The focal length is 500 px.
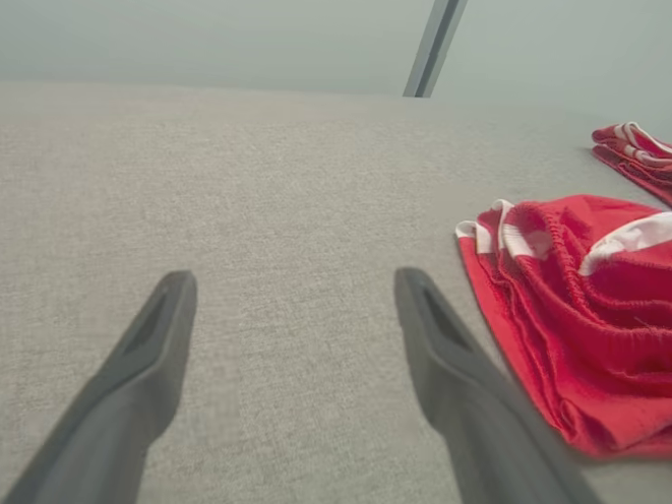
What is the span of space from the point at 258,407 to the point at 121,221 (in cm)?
12.1

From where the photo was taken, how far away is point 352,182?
32.7cm

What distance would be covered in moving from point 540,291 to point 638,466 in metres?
0.084

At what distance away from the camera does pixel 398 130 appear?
418mm

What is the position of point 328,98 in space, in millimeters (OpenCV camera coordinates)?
(-7, -141, 454)

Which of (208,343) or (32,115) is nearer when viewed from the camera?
(208,343)

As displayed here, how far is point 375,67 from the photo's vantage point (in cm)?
81.4

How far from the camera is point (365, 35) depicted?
2.516 ft

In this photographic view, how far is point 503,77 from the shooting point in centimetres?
94.9

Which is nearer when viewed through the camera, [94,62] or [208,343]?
[208,343]

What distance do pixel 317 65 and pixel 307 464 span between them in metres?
0.688

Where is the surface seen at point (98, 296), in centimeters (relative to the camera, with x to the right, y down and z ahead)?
(-10.1, 1.9, 20.8)

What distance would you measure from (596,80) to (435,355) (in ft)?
3.796

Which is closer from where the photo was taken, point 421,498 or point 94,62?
point 421,498

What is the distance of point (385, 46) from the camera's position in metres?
0.796

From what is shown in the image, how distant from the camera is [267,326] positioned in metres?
0.220

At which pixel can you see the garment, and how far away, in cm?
(650, 337), 22.6 cm

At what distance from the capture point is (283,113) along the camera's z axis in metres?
0.395
